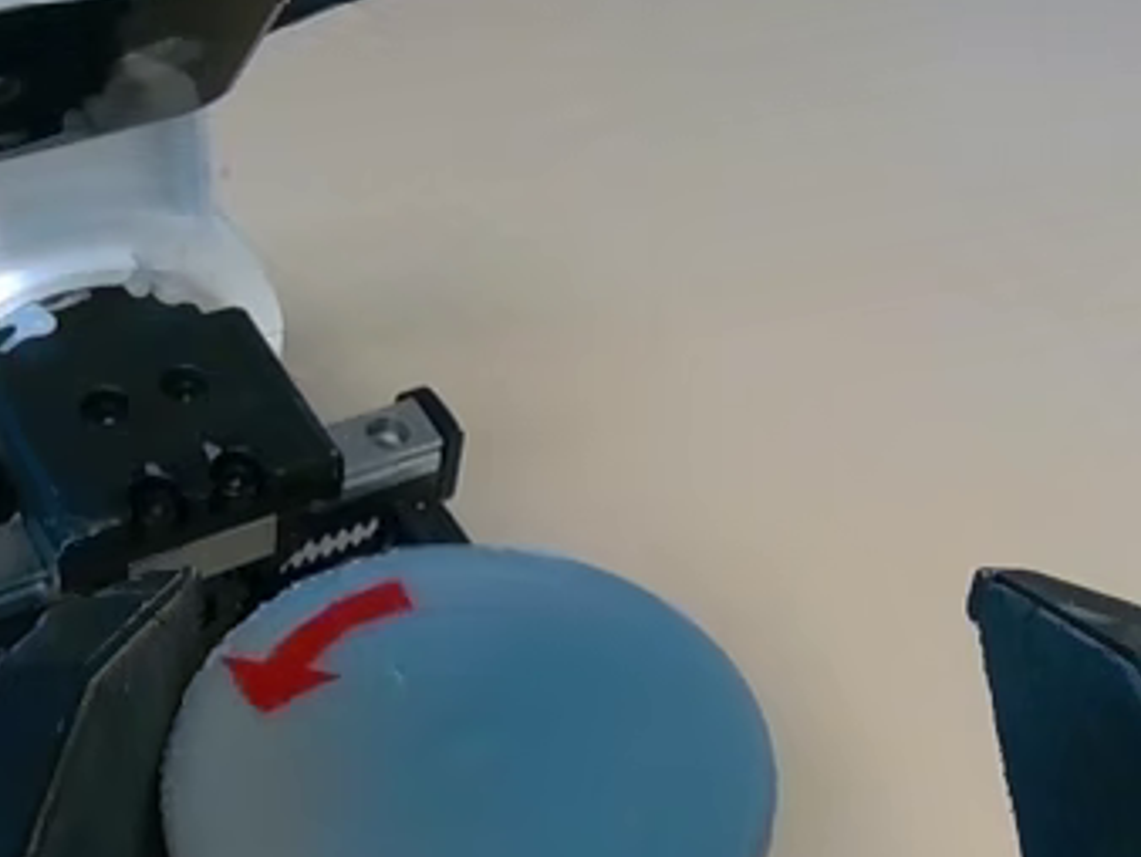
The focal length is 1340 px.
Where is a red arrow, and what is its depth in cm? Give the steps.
Position in the image: (278, 676)
Edges: (240, 690), (410, 601)
Span in pixels = √((410 - 240)² + (690 - 601)²) = 192 px
Actual span ≈ 1.6 cm
Depth = focal length · actual span / span in pixels = 1340 · 1.6 / 192 = 11.2 cm
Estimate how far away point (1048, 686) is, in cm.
11.1
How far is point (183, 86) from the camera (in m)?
0.15
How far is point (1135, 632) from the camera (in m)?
0.10
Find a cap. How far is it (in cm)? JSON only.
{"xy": [352, 747], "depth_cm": 10.3}
